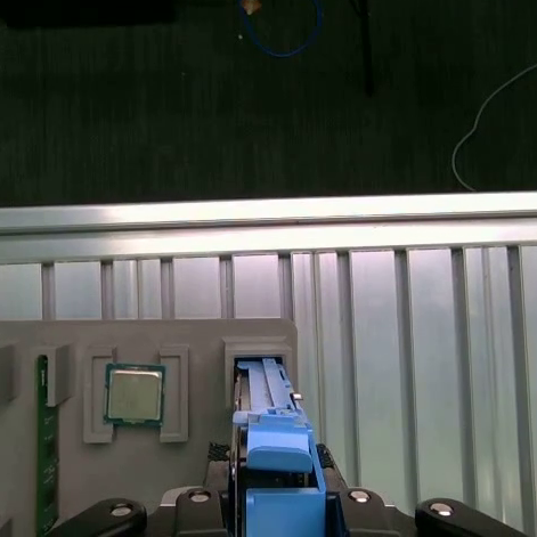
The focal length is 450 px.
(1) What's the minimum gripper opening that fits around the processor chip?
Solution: About 1.4 inches, judging by the image.
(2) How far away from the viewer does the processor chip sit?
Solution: About 10.9 inches from the camera.
